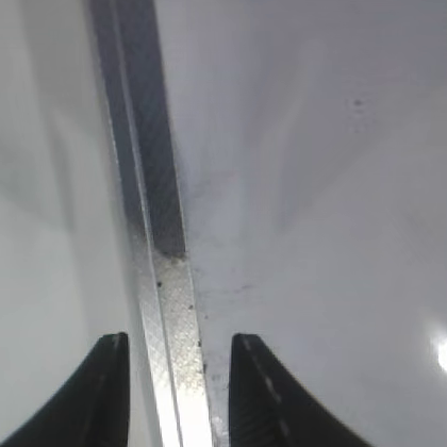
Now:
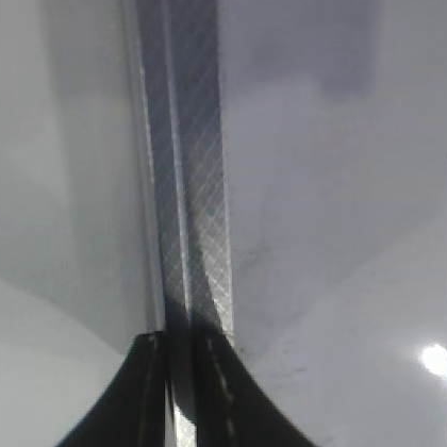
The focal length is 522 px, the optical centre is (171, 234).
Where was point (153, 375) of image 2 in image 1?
on the gripper
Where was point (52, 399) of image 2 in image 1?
[42, 313]
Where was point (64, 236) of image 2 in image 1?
[45, 173]
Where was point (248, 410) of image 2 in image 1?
on the gripper
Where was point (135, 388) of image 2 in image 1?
on the gripper
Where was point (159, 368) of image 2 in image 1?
on the gripper
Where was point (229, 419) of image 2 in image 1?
on the gripper
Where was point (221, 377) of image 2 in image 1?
on the gripper
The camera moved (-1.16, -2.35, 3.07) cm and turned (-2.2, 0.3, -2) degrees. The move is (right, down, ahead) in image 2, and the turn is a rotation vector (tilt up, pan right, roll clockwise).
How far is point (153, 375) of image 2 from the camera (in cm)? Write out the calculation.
Match in image 1: it moves with the camera, so can't triangulate
Depth by eye ≈ 9.6 cm
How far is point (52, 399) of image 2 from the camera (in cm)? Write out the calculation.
Match in image 1: (42, 313)
Lens distortion: small
Corrected for the turn = (42, 313) rotated by (2.2, -0.3, 2) degrees = (37, 288)
Shift in y = 288 − 399 = -111 px
Pixels from centre = 288 − 234 = 54 px
Depth = (focal length × move down − pixels from centre × move ahead) ÷ shift = (522 × (-2.35) − 54 × 3.07) ÷ (-111) = (-1226.7 − 165.78) ÷ (-111) = -1392.48 ÷ (-111) = 12.5 cm
